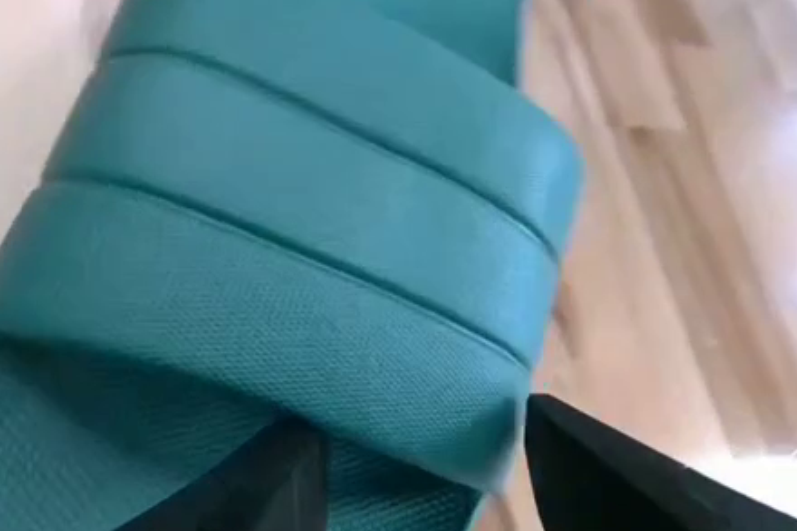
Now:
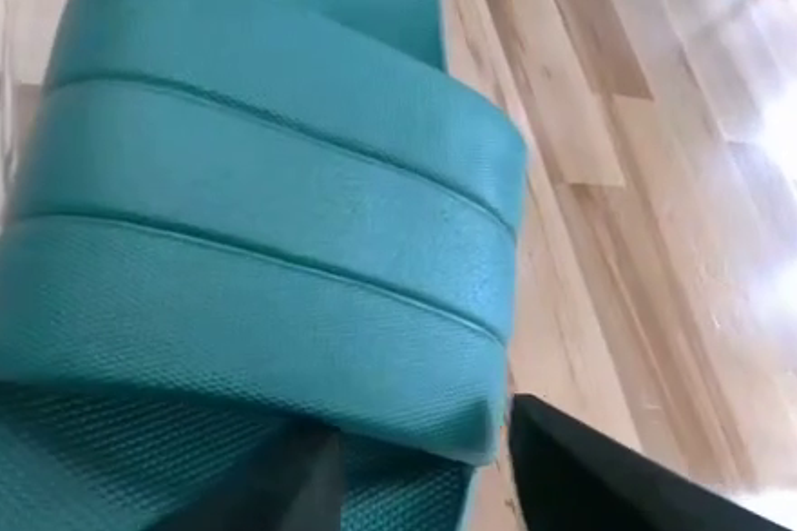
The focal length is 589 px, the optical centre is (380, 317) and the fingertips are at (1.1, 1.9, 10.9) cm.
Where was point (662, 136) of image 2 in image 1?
[723, 85]
